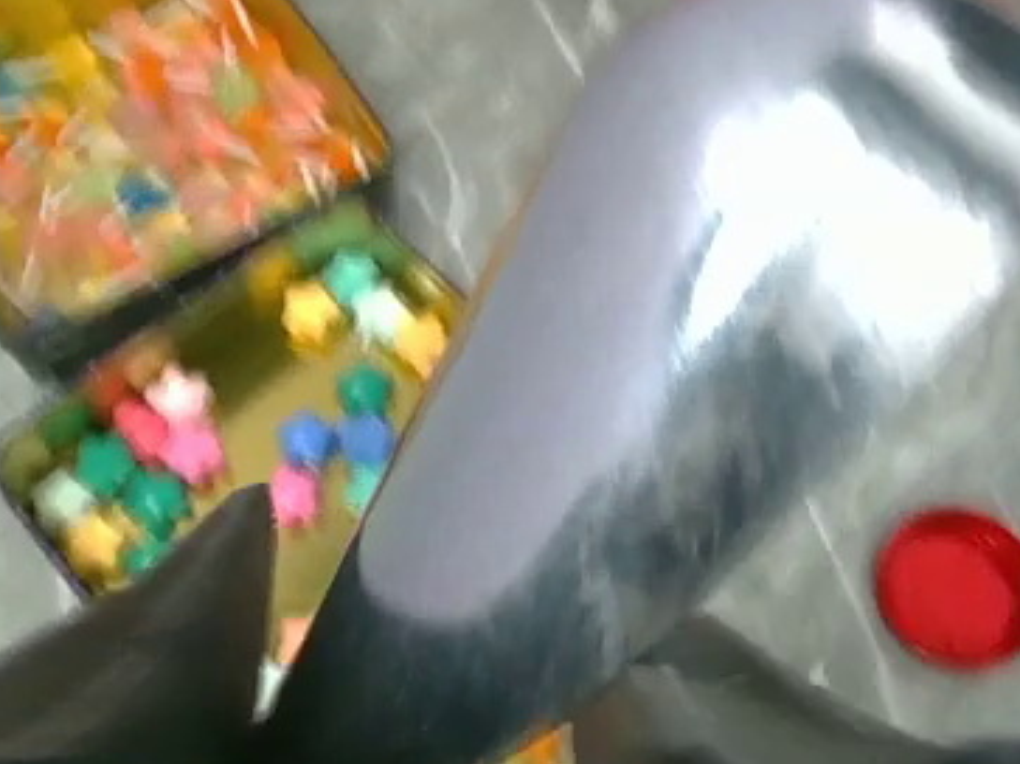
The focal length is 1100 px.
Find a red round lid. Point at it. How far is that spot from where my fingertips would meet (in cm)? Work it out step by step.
Where the fingertips would meet: at (424, 531), depth ≈ 14.9 cm
Red round lid: at (962, 588), depth ≈ 42.5 cm
Forward = object depth - fingertip depth = 42.5 - 14.9 = 27.6 cm
Right of the fingertips ≈ 19.8 cm
Down from the fingertips ≈ 5.5 cm
Straight-line distance = √(forward² + right² + down²) = √(27.6² + 19.8² + 5.5²) = 34.4 cm
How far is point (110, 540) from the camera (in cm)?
40.2
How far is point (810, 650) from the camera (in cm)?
41.5
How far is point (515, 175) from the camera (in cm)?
50.1
